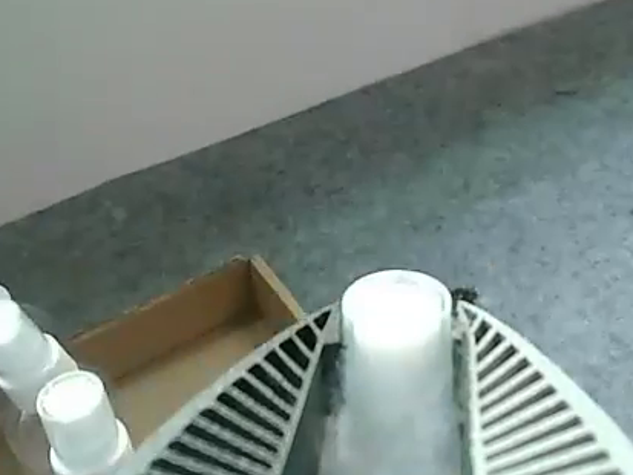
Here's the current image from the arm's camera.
What's the distance from my viewpoint to the spot at pixel (59, 158)? [centimeters] 46.4 centimeters.
Estimate the real-world distance between the spot at pixel (529, 164) and the spot at pixel (140, 49). [centimeters] 26.7 centimeters.
Find the distance between the spot at pixel (592, 92) and the camera. [centimeters] 52.3 centimeters.
The spot at pixel (529, 164): less than 100 centimeters from camera? (yes/no) Yes.
Depth reading at the spot at pixel (140, 49)? [centimeters] 44.4 centimeters.
Pick the farther one: the spot at pixel (557, 147) or the spot at pixel (5, 388). The spot at pixel (557, 147).
is the camera less than 17 centimeters away from the spot at pixel (509, 366)
(yes/no) Yes.
need distance the spot at pixel (592, 92) to the spot at pixel (509, 366)
[centimeters] 47.2 centimeters.
